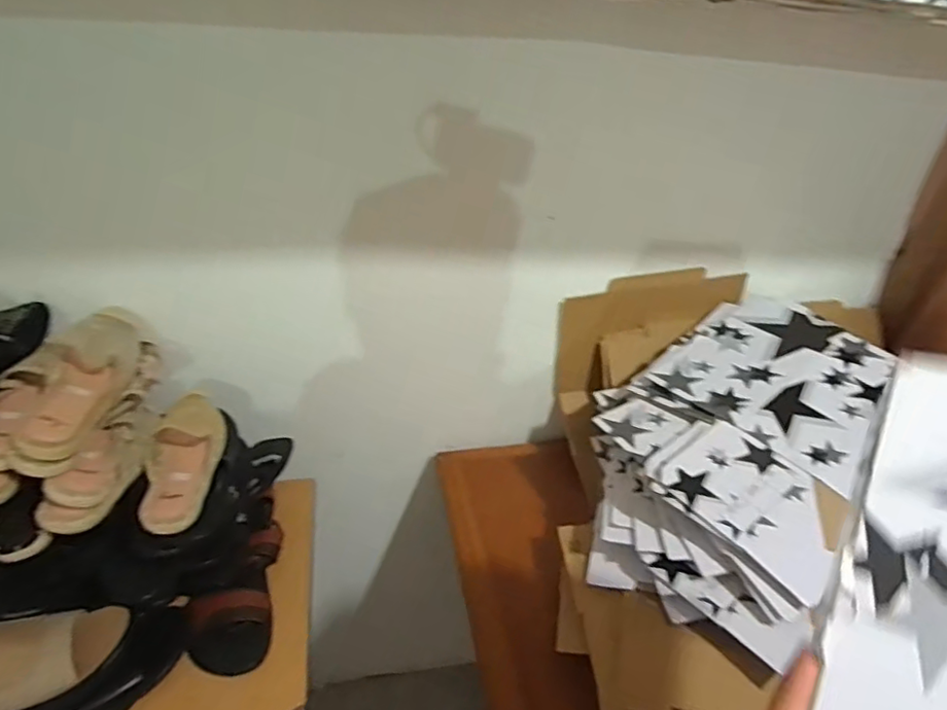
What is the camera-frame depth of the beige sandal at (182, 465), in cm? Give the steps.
Edge pixels: (205, 397), (153, 534)
Real span across the line of sight ≈ 18.9 cm
Apparent span = √((205 - 153)² + (534 - 397)²) = 147 px
Focal length ≈ 610 px
Distance from the camera = focal length · real span / apparent span = 610 · 18.9 / 147 = 78.4 cm
